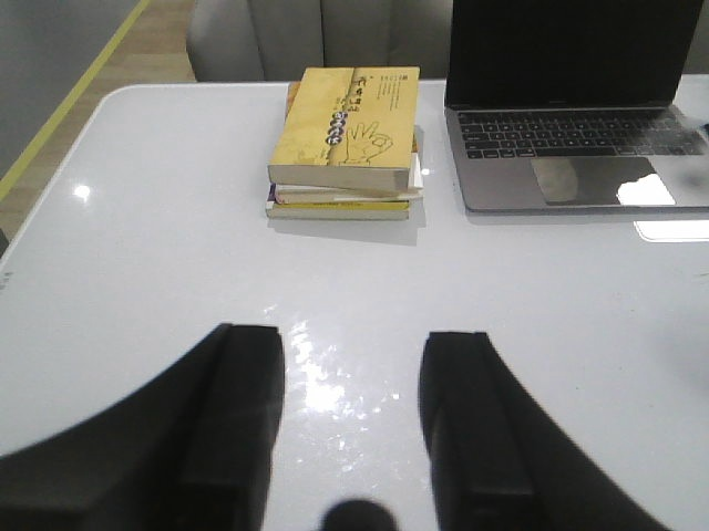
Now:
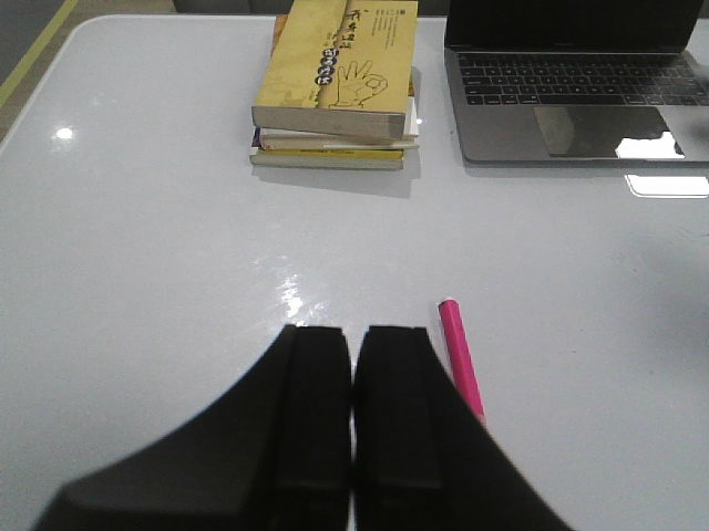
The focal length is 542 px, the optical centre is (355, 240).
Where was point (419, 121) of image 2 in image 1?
[423, 174]
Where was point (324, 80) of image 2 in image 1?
[333, 140]
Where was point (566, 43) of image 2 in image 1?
[559, 101]
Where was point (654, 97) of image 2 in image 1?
[644, 148]
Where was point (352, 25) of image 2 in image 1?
[359, 91]
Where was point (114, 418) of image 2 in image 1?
hidden
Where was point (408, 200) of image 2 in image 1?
[415, 247]
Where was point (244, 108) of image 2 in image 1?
[260, 167]
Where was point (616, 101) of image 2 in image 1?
[608, 152]
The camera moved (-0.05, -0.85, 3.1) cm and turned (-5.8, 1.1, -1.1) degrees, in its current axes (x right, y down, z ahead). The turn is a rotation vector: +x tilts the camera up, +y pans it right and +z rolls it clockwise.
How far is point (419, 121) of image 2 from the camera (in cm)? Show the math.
Same point in image 1: (423, 174)
Lens distortion: small
With the camera's turn undone = (423, 174) rotated by (5.8, -1.1, 1.1) degrees = (415, 119)
Shift in x = 415 − 419 = -4 px, too small to triangulate
Estimated depth ≈ 60.0 cm
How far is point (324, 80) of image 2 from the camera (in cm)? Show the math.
Same point in image 1: (333, 140)
Lens distortion: small
With the camera's turn undone = (333, 140) rotated by (5.8, -1.1, 1.1) degrees = (324, 81)
Shift in y = 81 − 80 = 1 px, too small to triangulate
Estimated depth ≈ 53.3 cm
